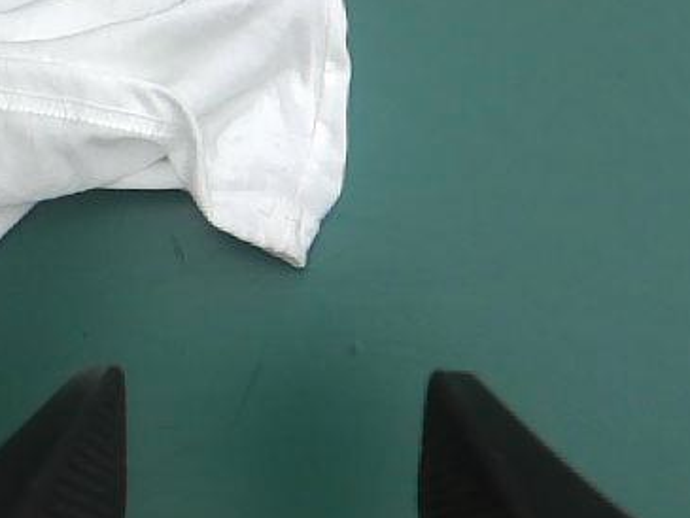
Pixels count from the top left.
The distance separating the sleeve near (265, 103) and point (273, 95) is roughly 0.4 centimetres.
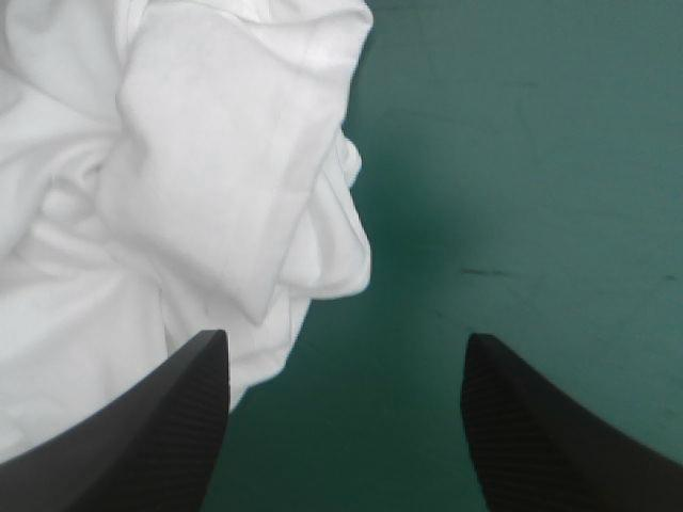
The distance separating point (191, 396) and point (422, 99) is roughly 15.8 centimetres.
